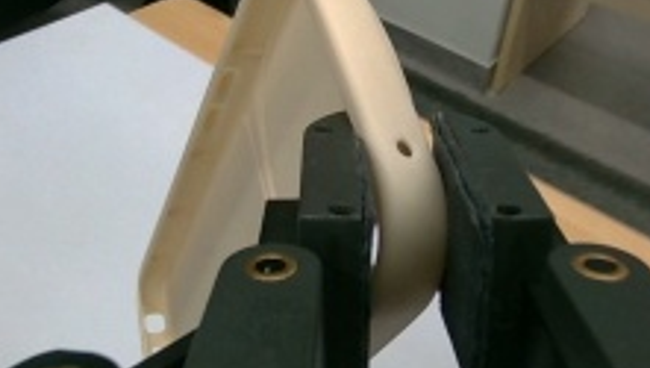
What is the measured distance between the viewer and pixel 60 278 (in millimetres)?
411

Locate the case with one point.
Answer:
(280,139)

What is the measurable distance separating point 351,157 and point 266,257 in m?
0.022

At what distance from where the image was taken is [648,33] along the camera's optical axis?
1.967m

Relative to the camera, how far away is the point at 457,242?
85 mm

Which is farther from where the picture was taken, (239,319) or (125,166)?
(125,166)

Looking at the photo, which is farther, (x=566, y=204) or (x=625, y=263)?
(x=566, y=204)

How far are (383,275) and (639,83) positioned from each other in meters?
1.907

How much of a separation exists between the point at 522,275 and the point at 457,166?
0.062ft

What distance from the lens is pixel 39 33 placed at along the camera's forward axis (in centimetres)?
61.5

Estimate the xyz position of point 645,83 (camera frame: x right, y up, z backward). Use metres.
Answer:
(0.905, 0.282, -1.756)

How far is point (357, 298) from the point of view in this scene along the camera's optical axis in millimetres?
78

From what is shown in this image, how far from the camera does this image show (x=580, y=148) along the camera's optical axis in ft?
5.064

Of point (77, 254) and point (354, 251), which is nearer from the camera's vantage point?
point (354, 251)

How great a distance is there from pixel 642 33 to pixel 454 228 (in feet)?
7.150

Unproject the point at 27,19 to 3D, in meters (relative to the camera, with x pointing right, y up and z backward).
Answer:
(-0.690, 0.384, -1.469)

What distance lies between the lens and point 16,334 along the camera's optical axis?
15.02 inches

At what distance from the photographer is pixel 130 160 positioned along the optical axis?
1.619ft
